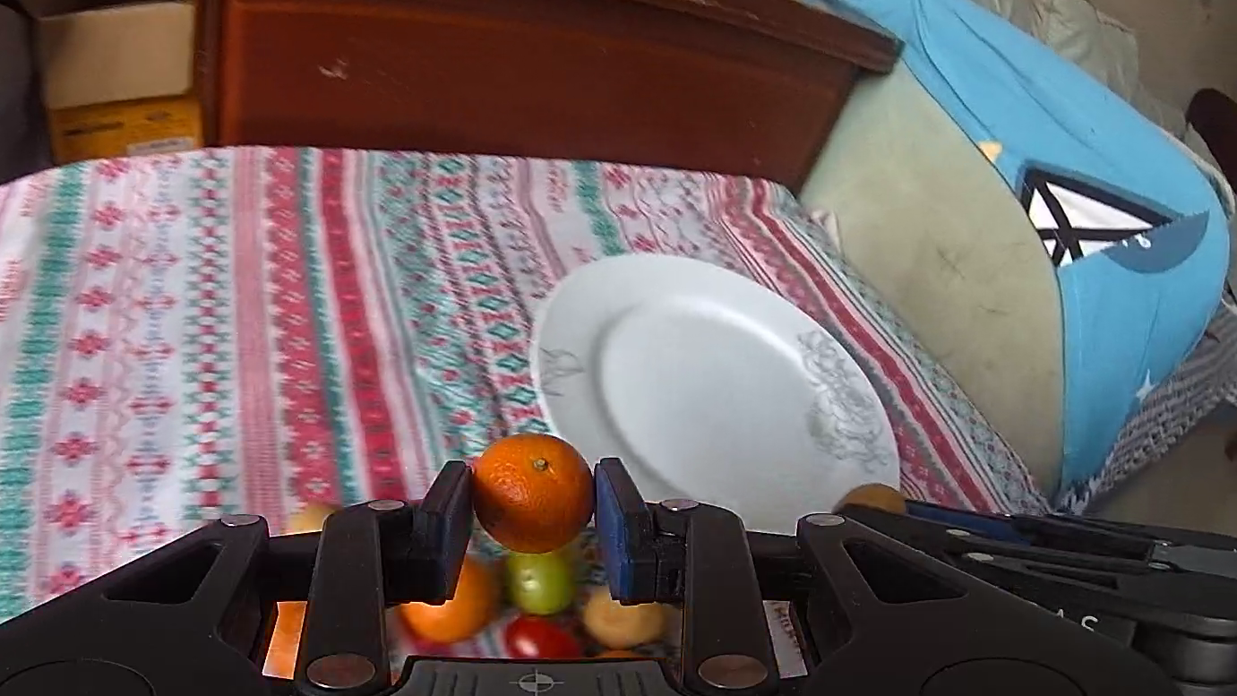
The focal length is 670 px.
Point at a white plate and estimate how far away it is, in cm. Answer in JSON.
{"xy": [674, 366], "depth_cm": 33.4}
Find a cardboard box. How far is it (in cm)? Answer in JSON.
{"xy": [122, 58], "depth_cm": 38.4}
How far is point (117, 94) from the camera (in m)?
0.40
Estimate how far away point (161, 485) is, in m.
0.21
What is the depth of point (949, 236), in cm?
41.0
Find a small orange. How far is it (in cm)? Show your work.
Location: (529, 479)
Edges: (532, 434), (532, 553)
Apparent span = 553 - 434 = 119 px
Actual span ~ 2.7 cm
Distance = focal length * actual span / apparent span = 670 * 2.7 / 119 = 15.2 cm
